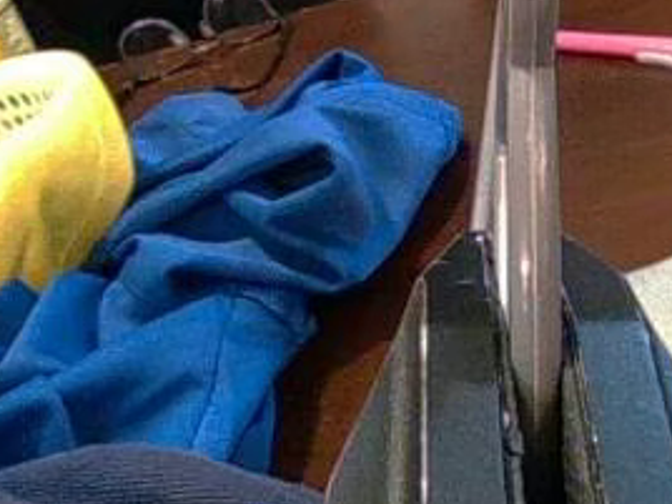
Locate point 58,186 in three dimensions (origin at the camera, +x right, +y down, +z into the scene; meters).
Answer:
(-0.090, -0.022, 0.346)

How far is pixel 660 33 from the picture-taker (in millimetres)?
409

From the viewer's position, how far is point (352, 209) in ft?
1.077

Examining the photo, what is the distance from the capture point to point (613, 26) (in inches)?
17.05

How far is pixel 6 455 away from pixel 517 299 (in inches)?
8.11

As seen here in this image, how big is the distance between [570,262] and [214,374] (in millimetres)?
206

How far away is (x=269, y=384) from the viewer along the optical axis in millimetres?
301

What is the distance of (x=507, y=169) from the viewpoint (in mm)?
89

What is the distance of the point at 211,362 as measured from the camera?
11.49 inches

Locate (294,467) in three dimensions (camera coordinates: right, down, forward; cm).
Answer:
(-1.1, 5.6, 28.3)

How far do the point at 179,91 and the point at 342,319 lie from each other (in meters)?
0.405

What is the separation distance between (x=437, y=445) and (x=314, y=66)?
35.0cm

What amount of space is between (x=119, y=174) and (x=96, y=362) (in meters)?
0.110

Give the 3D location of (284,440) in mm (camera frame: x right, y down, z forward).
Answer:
(-14, 51, 296)

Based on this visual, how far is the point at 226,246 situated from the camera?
1.036 feet

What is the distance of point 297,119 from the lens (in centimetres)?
34.3

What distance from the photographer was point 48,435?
0.263 meters
